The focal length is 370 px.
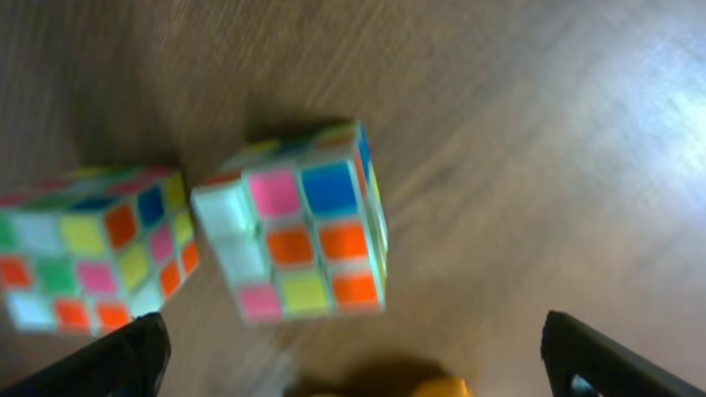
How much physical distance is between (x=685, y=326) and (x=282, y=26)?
241 millimetres

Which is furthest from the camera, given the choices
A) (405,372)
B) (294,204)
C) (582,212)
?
(405,372)

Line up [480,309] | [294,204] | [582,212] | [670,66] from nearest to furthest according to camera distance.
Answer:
[294,204] → [670,66] → [582,212] → [480,309]

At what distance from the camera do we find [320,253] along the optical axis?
124 mm

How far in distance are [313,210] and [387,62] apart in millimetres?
76

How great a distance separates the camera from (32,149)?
0.188 m

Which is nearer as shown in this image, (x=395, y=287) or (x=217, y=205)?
(x=217, y=205)

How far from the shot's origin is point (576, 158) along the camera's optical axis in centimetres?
16.0

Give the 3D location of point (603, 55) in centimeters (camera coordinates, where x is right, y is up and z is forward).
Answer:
(9.8, 5.6, 14.4)

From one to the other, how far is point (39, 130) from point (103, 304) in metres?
0.105

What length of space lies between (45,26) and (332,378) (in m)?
0.236

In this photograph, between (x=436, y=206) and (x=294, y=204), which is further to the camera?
(x=436, y=206)

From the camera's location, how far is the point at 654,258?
17.4 cm

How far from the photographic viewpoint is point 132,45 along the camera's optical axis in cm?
16.2

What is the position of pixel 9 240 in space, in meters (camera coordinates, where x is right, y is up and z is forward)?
(-0.133, -0.016, 0.138)

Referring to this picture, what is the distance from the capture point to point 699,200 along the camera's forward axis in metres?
0.162

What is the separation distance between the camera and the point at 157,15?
0.512 ft

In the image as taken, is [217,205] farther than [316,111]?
No

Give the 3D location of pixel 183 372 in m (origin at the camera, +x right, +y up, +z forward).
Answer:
(-0.112, -0.116, 0.239)

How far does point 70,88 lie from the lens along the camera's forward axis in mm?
173

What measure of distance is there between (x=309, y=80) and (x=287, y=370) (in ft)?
0.571

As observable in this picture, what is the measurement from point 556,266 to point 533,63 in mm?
97

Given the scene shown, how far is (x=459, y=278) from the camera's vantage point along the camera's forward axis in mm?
189
